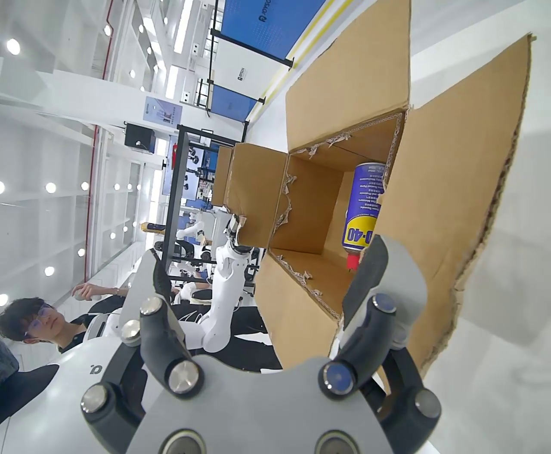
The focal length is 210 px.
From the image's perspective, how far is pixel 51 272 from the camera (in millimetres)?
4125

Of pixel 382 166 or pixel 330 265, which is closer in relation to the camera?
pixel 382 166

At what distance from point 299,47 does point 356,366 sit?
3.28 metres

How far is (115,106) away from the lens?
10.841 ft

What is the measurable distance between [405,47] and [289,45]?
2.99 metres

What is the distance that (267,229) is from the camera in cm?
53.0

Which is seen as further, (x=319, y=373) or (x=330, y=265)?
(x=330, y=265)

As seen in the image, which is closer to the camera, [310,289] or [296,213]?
[310,289]

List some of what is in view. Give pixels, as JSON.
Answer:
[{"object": "red cap", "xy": [353, 261]}]

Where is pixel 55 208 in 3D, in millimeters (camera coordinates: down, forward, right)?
(-345, 4034, -4371)

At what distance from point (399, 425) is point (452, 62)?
18.32 inches

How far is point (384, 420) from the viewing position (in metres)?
0.07

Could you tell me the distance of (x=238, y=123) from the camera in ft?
12.78

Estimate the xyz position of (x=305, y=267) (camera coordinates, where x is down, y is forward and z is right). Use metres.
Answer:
(0.088, 0.436, 0.070)

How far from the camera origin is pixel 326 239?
57.0 cm

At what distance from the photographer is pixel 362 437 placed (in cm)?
5.3

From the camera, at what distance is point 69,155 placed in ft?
13.83

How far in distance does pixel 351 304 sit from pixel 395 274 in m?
0.02
